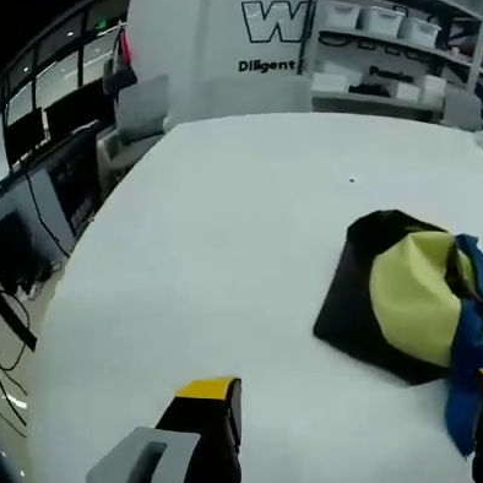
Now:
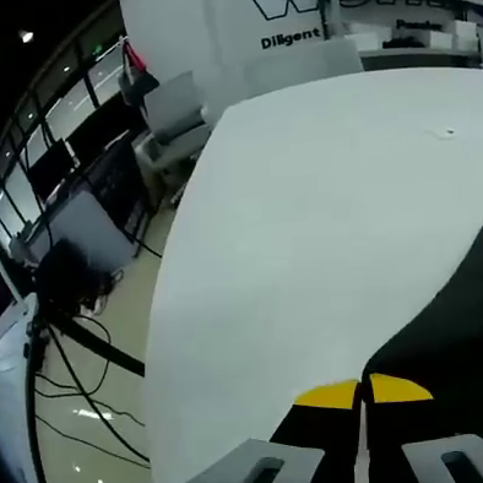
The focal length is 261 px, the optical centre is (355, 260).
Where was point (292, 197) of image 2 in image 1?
[180, 227]
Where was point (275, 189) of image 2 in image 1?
[171, 216]
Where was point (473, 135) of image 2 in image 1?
[383, 187]
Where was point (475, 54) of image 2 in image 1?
[438, 110]
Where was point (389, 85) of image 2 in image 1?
[327, 128]
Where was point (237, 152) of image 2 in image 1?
[161, 172]
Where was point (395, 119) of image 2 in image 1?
[310, 163]
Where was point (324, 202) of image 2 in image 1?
[202, 236]
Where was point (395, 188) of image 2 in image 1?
[271, 232]
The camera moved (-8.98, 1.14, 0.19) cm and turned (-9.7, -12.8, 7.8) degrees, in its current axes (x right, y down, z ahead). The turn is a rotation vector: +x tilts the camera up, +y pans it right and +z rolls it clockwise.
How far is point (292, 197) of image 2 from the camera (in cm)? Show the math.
Same point in image 1: (180, 227)
Lens distortion: too large to triangulate
Estimated depth ≈ 32.2 cm
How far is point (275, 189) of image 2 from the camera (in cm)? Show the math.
Same point in image 1: (171, 216)
Lens distortion: too large to triangulate
Estimated depth ≈ 33.9 cm
